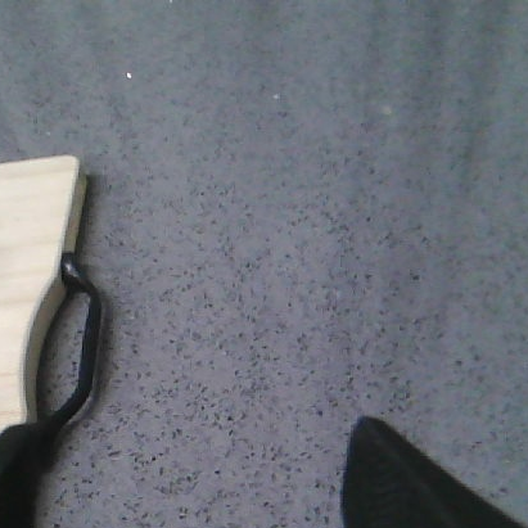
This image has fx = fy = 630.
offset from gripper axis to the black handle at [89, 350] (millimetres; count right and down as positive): [-46, 46]
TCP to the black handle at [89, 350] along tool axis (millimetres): 147
